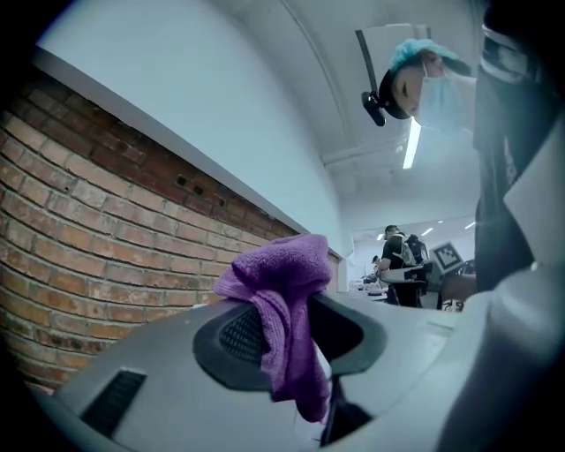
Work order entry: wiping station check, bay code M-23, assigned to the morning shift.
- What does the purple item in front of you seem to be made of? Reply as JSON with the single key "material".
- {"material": "fabric"}
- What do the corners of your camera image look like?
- Dark, with heavy vignetting.
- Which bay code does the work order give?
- M-23
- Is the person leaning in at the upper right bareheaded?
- No, their head is covered.
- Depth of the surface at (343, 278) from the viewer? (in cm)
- 281.9 centimeters.
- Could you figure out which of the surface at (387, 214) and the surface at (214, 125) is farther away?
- The surface at (387, 214).
